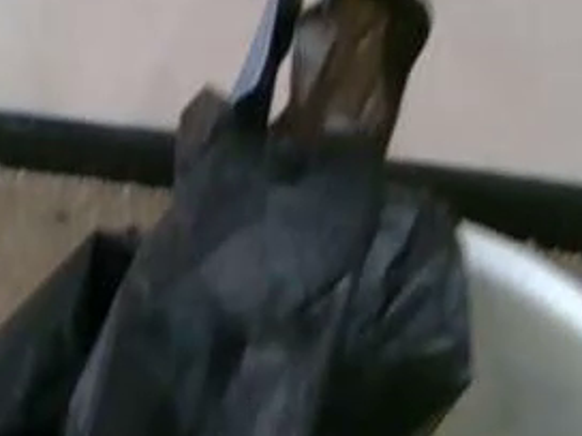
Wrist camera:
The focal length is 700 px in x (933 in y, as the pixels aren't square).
Check if the spot at (x=18, y=219) is closer to camera than the spot at (x=506, y=107).
=> nope
What's the distance between the spot at (x=499, y=69) and the spot at (x=18, y=219)? Answer in a sentence.
=> It's about 36.9 centimeters.
In this picture, how far from the camera is the spot at (x=533, y=191)? Answer in a sentence.
=> The camera is 50.7 centimeters from the spot at (x=533, y=191).
The spot at (x=499, y=69) is how far from the camera? Tell me briefly.
=> Around 44.1 centimeters.
How far from the camera would you say the spot at (x=467, y=9) is? Answer in a sentence.
=> The camera is 41.3 centimeters from the spot at (x=467, y=9).
Estimate the distance from the camera to the spot at (x=88, y=78). Tell me briefly.
=> Roughly 48.9 centimeters from the viewpoint.
Depth reading at the spot at (x=506, y=137)? Tell me briefly.
=> About 48.1 centimeters.
Please estimate how far the spot at (x=506, y=107) lies from the spot at (x=88, y=78). Answer in a sentence.
=> I get 28.3 centimeters.
